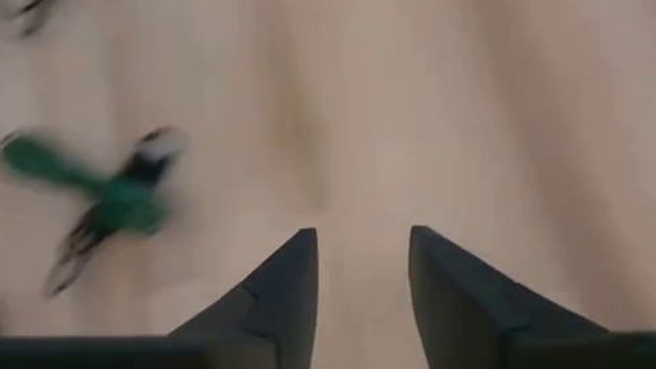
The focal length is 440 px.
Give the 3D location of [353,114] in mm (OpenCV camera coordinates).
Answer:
(16, -43, 270)

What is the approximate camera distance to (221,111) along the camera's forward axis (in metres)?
0.293

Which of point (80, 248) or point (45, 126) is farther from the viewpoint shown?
point (45, 126)

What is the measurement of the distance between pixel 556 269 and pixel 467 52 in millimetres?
132

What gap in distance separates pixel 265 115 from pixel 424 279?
21.0 cm

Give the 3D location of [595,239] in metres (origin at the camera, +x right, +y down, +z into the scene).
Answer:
(0.138, 0.028, 0.226)

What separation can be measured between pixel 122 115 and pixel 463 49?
0.237 meters

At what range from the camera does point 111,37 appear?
1.074 feet

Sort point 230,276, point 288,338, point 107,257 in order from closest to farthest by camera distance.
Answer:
1. point 288,338
2. point 230,276
3. point 107,257

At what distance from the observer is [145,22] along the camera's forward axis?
0.322 metres

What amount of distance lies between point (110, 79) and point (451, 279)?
318mm

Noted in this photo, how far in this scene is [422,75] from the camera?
10.37 inches

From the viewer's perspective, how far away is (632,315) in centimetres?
21.7

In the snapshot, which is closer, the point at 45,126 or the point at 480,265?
the point at 480,265

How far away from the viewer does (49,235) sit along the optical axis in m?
0.309

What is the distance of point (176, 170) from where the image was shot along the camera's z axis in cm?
29.3

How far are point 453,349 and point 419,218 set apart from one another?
173 millimetres

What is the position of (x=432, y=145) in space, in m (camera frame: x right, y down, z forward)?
(0.061, -0.023, 0.255)

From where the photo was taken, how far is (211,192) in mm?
284

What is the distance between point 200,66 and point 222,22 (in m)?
0.035

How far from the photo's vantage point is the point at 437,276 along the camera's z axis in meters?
0.085

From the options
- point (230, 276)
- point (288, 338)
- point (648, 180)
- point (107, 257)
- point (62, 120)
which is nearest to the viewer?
point (288, 338)

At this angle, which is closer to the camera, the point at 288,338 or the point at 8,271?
the point at 288,338
